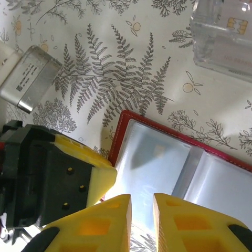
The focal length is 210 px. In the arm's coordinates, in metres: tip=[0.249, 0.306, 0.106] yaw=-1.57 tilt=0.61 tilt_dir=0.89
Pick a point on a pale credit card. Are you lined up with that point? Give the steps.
Pale credit card: at (243, 21)
Going straight down, the gripper lands at: (190, 162)
Error right in the image ≈ 0.039 m
Error up in the image ≈ 0.096 m
Image right, in the arm's axes = (cos(yaw), sin(yaw)) = (cos(-1.57), sin(-1.57)) = (0.001, -1.000)
Image up, in the arm's axes = (-sin(yaw), cos(yaw)) = (1.000, 0.001)
Move = error right × image right + error up × image up = 0.039 × (0.001, -1.000) + 0.096 × (1.000, 0.001) = (0.096, -0.039) m
Target = tip + move = (0.249, 0.306) + (0.096, -0.039) = (0.345, 0.267) m
Length of the move = √(0.096² + (-0.039)²) = 0.104 m
Lined up (within 0.02 m)? 0.104 ≥ 0.02, so no
